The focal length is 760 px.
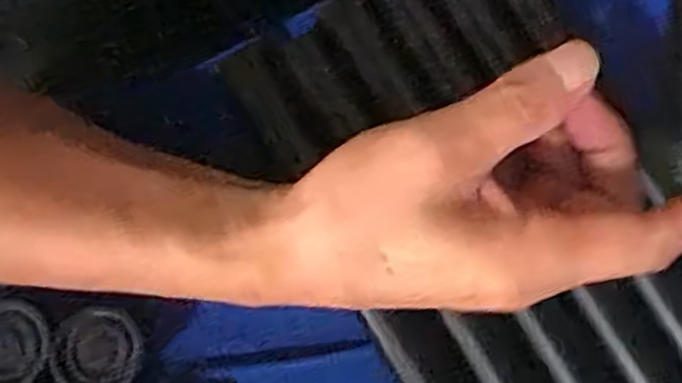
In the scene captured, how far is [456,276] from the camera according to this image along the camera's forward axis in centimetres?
23.9

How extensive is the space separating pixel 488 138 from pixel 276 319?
15.2cm

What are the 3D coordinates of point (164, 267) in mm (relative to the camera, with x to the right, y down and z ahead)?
(-61, 26, 275)

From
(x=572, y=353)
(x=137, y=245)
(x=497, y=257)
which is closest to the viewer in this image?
(x=497, y=257)

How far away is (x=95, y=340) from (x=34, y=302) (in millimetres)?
29

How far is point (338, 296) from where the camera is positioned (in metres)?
0.254

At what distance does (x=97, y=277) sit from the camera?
0.288 m

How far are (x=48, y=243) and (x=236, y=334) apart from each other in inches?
3.49

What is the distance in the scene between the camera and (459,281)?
0.786ft

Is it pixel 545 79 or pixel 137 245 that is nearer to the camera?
pixel 545 79

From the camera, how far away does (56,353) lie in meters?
0.311

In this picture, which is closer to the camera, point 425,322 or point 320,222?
point 320,222

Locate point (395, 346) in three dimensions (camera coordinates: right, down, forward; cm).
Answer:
(2.3, 6.3, 31.3)

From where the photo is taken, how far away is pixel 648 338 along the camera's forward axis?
1.014 feet

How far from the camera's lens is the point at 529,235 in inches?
9.28

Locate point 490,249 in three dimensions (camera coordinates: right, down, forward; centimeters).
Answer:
(4.7, 1.8, 23.5)

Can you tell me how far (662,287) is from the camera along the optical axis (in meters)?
0.313

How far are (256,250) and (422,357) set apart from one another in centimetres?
8.9

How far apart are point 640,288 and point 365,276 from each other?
135 millimetres

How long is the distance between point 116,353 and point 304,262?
0.326 ft

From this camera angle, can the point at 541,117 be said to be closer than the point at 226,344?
Yes

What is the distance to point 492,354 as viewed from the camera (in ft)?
1.018

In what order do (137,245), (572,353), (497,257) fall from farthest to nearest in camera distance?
(572,353) > (137,245) > (497,257)
